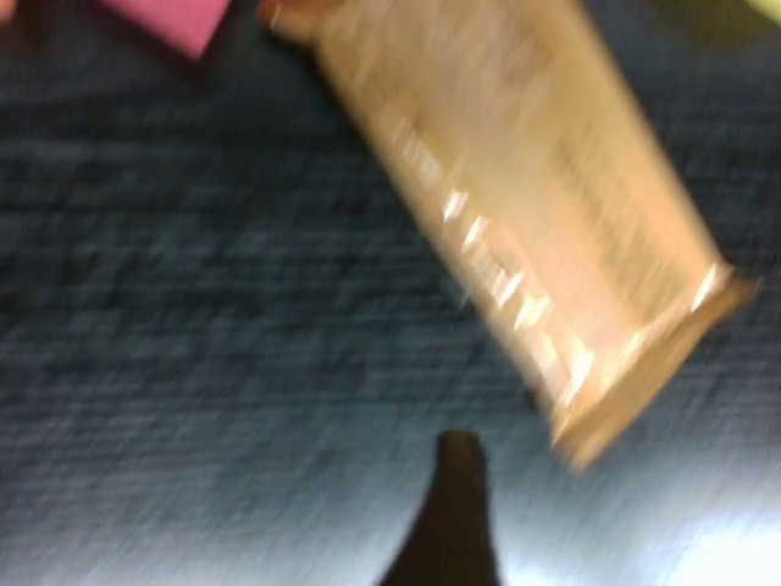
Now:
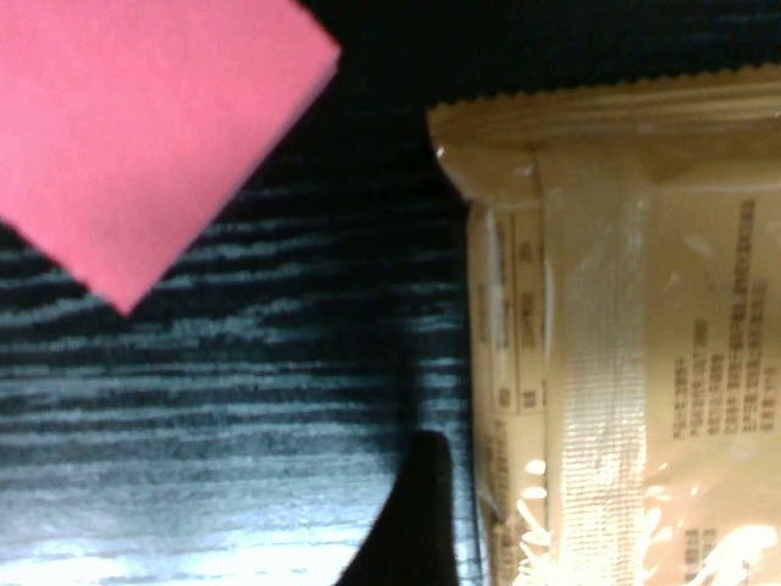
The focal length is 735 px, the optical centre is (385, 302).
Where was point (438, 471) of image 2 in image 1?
on the gripper
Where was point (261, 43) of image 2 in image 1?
out of view
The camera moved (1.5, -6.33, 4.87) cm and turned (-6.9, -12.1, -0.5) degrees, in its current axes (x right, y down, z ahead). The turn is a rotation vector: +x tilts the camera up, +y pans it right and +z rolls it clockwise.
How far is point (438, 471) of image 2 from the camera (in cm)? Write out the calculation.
In image 1: it moves with the camera, so can't triangulate
Depth by eye ≈ 9.7 cm
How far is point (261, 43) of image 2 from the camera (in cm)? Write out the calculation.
In image 1: out of view, so can't triangulate
Depth by eye ≈ 8.3 cm
